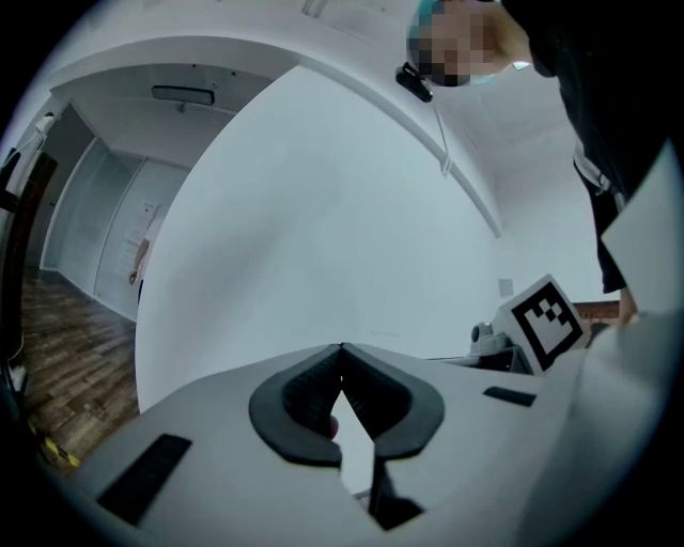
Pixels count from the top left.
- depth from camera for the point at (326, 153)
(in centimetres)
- I'd estimate 46.0 centimetres.
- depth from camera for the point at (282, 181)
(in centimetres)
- Its depth is about 39.1 centimetres.
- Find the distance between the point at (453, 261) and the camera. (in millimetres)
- Close to 740 millimetres.
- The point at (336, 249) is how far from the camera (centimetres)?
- Maybe 44.3 centimetres.
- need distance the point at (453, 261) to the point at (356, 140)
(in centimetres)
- My estimate is 73.3 centimetres.
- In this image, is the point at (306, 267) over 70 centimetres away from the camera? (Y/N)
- N
